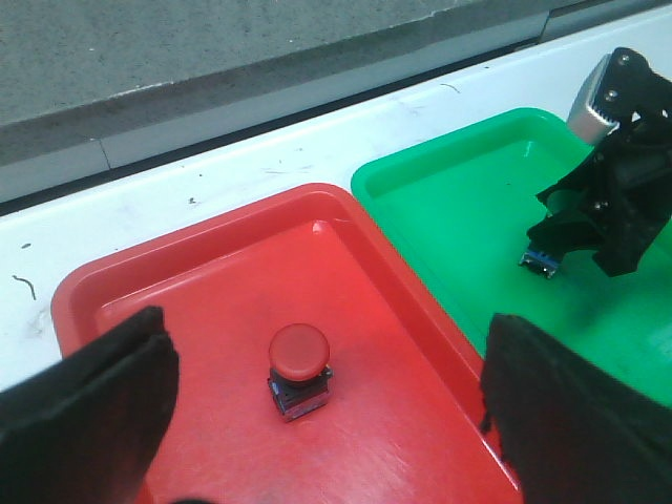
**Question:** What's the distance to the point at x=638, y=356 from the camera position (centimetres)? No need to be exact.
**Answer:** 41cm

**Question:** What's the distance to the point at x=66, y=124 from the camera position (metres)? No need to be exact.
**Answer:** 0.44m

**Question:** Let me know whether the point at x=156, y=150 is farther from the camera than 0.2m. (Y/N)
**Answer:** Y

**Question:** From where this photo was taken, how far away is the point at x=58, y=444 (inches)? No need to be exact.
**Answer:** 3in

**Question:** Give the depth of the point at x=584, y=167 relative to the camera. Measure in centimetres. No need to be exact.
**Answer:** 36cm

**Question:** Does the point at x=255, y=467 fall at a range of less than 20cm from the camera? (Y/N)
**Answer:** N

